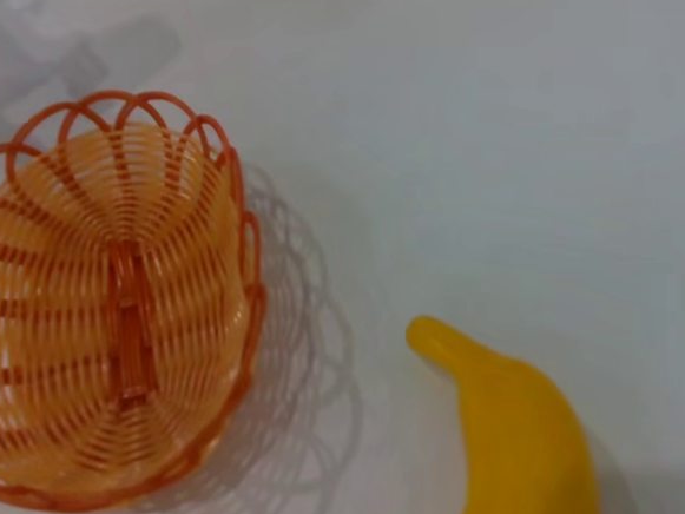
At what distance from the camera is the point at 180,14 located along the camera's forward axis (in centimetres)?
42.1

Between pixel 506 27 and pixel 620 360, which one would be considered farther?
pixel 506 27

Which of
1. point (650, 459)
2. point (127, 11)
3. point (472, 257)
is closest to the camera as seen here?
point (650, 459)

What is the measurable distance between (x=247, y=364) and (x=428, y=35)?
216 millimetres

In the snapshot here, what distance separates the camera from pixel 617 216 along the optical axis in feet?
0.894

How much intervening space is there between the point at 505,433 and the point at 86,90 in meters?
0.301

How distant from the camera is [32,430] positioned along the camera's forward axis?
24.6cm

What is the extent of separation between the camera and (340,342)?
0.862 feet

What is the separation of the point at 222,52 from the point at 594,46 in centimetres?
19.1

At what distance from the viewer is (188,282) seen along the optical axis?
11.21 inches

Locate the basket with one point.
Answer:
[99, 291]

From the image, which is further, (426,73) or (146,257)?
(426,73)

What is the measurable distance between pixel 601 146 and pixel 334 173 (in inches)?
4.42

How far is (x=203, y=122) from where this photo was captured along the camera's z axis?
0.290 metres

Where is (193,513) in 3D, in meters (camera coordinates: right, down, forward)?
(-0.048, 0.084, 0.234)

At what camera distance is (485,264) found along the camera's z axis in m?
0.271

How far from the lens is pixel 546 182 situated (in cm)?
29.0

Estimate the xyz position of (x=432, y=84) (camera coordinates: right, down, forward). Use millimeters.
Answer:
(43, -82, 341)
